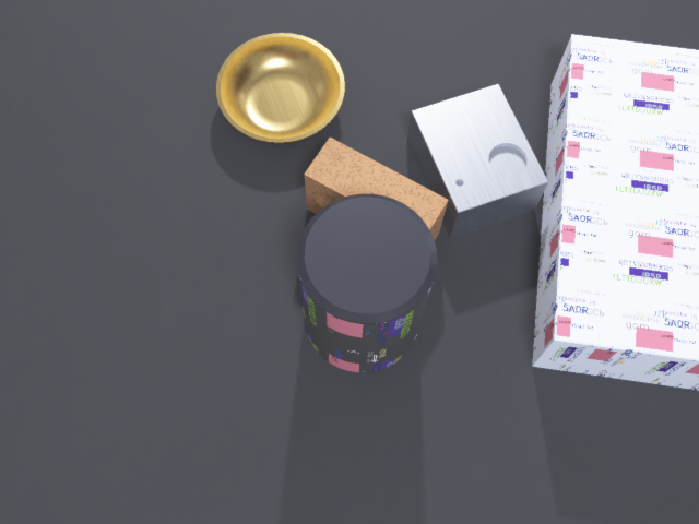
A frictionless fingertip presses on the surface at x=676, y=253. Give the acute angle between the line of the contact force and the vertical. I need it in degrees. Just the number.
0
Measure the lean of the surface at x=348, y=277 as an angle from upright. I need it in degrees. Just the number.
90
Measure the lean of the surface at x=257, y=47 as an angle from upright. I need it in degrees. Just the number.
27
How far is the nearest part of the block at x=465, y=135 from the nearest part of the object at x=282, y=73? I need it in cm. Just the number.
5
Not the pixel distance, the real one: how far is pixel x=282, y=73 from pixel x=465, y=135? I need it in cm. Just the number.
15
